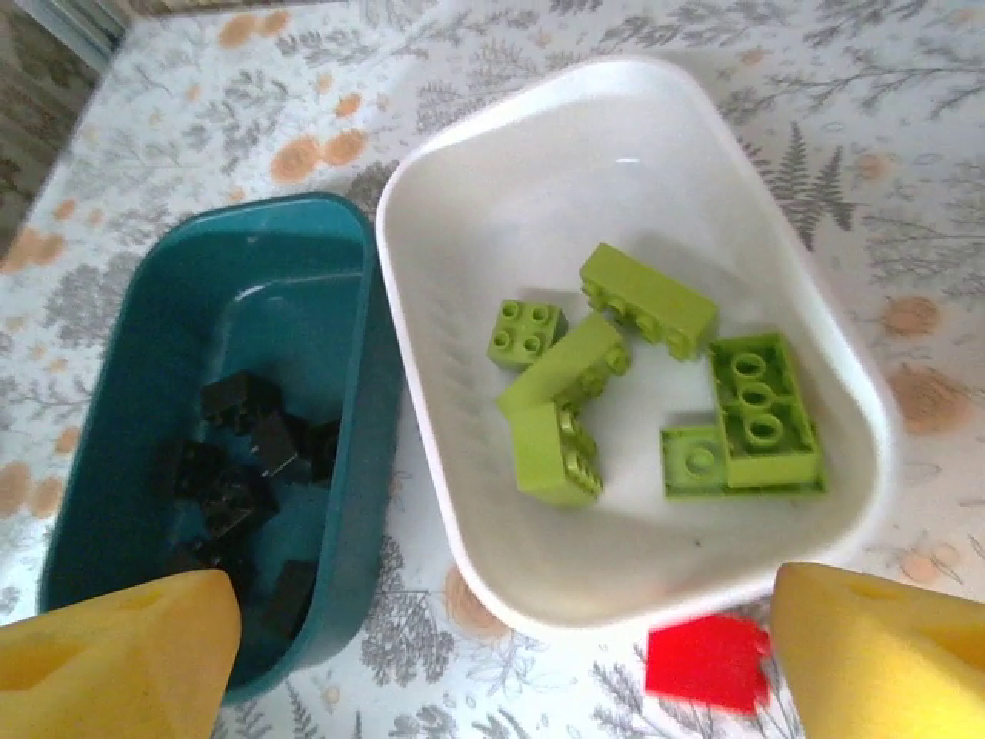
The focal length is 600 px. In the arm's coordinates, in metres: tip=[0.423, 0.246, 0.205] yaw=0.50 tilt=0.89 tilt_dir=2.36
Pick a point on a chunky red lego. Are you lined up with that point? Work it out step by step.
Chunky red lego: at (702, 661)
Spot straight below the gripper: (623, 610)
Error right in the image ≈ 0.021 m
Error up in the image ≈ -0.017 m
Image right, in the arm's axes = (cos(yaw), sin(yaw)) = (cos(0.50), sin(0.50)) = (0.878, 0.479)
Image up, in the arm's axes = (-sin(yaw), cos(yaw)) = (-0.479, 0.878)
Move = error right × image right + error up × image up = 0.021 × (0.878, 0.479) + (-0.017) × (-0.479, 0.878) = (0.027, -0.005) m
Goal = tip + move = (0.423, 0.246) + (0.027, -0.005) = (0.450, 0.241) m
Length of the move = √(0.027² + (-0.005)²) = 0.027 m
Lined up (within 0.02 m)? 0.027 ≥ 0.02, so no
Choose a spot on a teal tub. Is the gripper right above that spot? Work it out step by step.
Teal tub: at (265, 288)
Spot straight below the gripper: (623, 610)
Error right in the image ≈ -0.218 m
Error up in the image ≈ 0.198 m
Image right, in the arm's axes = (cos(yaw), sin(yaw)) = (cos(0.50), sin(0.50)) = (0.878, 0.479)
Image up, in the arm's axes = (-sin(yaw), cos(yaw)) = (-0.479, 0.878)
Move = error right × image right + error up × image up = -0.218 × (0.878, 0.479) + 0.198 × (-0.479, 0.878) = (-0.286, 0.069) m
Goal = tip + move = (0.423, 0.246) + (-0.286, 0.069) = (0.137, 0.315) m
Length of the move = √((-0.286)² + 0.069²) = 0.294 m
Lined up (within 0.02 m)? 0.294 ≥ 0.02, so no
